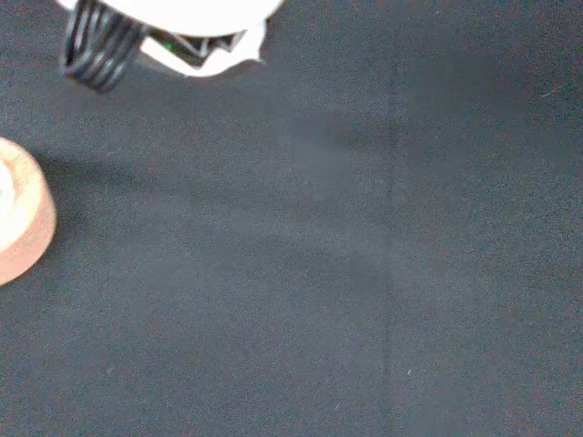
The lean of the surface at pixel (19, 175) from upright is 80 degrees.
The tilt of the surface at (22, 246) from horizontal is 88 degrees.
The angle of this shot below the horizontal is 59 degrees.
